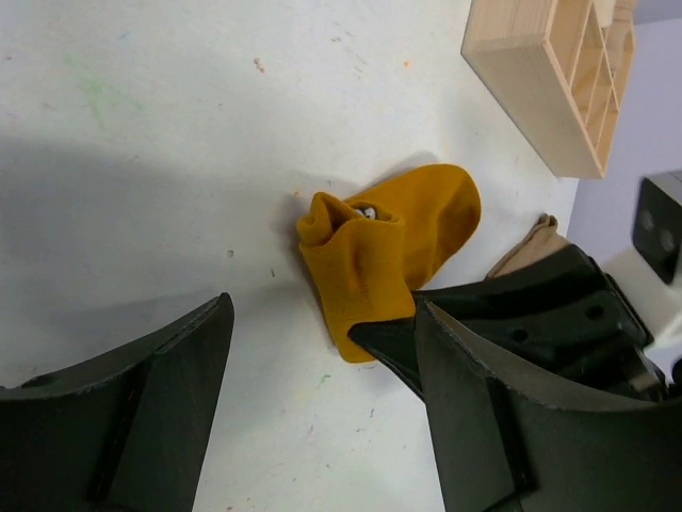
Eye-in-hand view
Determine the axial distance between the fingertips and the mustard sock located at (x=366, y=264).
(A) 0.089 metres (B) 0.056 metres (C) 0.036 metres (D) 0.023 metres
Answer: (C) 0.036 metres
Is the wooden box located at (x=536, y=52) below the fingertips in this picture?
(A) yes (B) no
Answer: (B) no
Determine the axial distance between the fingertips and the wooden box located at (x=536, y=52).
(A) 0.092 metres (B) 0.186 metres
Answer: (B) 0.186 metres
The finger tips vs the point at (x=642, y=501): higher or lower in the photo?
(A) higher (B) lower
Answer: (A) higher
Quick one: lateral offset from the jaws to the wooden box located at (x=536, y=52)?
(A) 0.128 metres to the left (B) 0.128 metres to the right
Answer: (B) 0.128 metres to the right
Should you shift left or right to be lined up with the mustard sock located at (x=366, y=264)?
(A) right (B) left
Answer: (A) right
